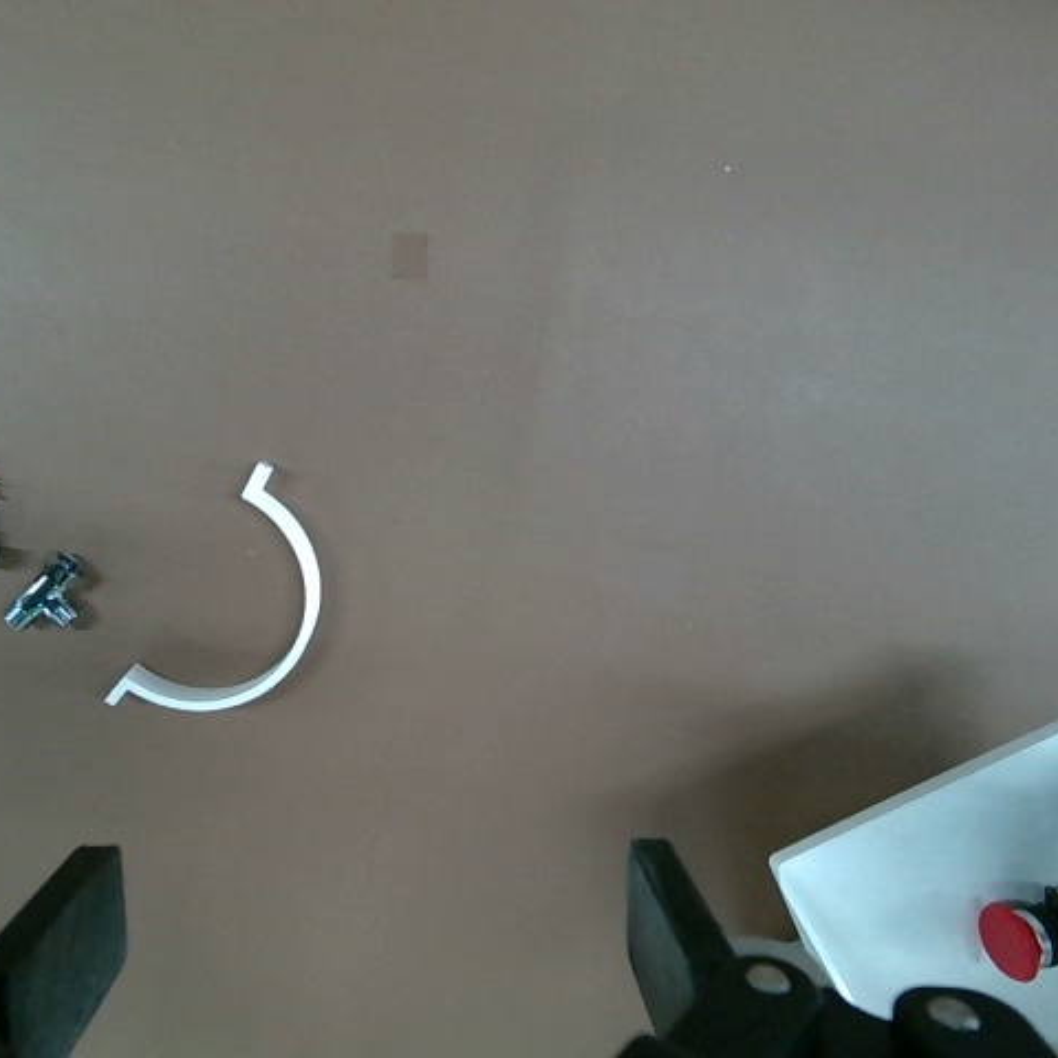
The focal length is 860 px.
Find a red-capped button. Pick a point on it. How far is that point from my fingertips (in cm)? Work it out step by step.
Where the fingertips would meet: at (380, 861), depth ~ 16.4 cm
Red-capped button: at (1008, 931), depth ~ 45.9 cm
Forward = object depth - fingertip depth = 45.9 - 16.4 = 29.5 cm
Right of the fingertips ~ 32.2 cm
Down from the fingertips ~ 15.1 cm
Distance = sqrt(forward**2 + right**2 + down**2) = sqrt(29.5**2 + 32.2**2 + 15.1**2) = 46.2 cm
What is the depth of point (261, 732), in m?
0.605
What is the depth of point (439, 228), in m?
0.557
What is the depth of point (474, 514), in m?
0.586
